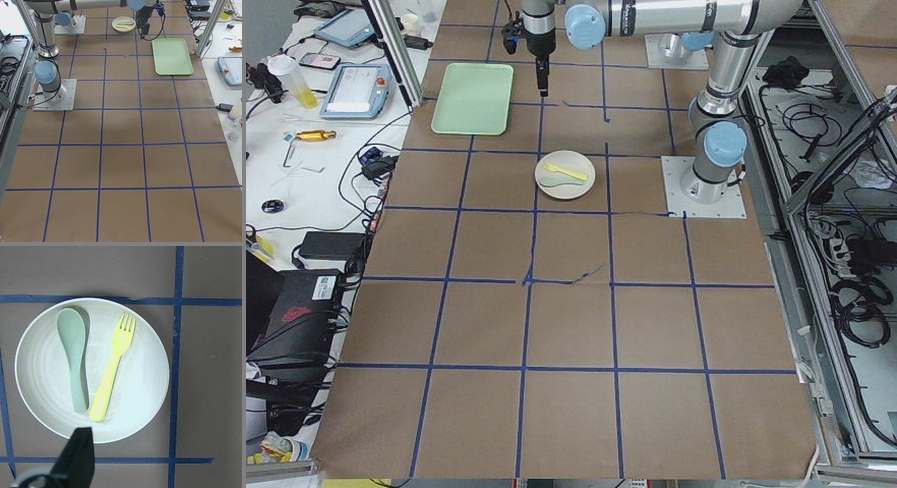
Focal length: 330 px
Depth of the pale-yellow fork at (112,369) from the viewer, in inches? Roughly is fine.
18

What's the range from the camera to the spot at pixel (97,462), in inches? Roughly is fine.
20

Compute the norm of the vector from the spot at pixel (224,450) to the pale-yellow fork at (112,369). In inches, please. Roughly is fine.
8

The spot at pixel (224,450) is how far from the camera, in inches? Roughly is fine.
19

